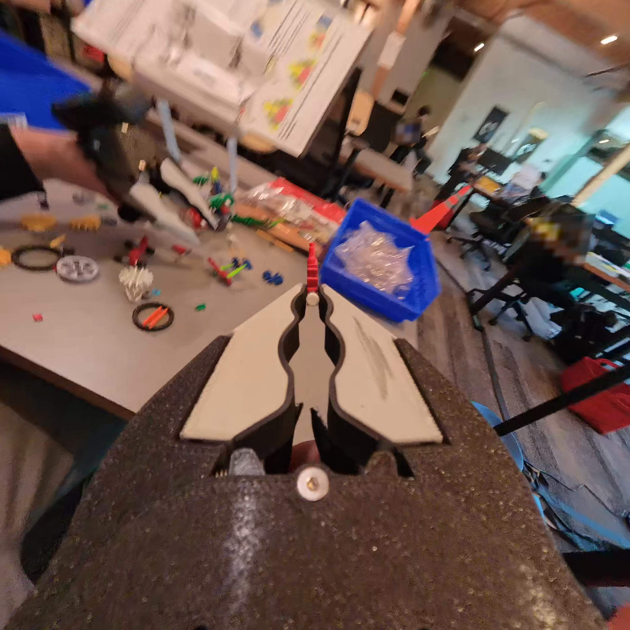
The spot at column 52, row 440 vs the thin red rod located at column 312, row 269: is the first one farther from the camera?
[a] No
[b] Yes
b

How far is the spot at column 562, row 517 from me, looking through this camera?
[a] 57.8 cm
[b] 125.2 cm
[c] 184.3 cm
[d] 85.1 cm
b

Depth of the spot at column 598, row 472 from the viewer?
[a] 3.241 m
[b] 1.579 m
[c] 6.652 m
b

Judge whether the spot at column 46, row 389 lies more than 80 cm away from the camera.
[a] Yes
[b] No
b

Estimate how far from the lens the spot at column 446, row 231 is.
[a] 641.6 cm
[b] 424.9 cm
b

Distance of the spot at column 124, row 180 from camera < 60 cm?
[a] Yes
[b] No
a

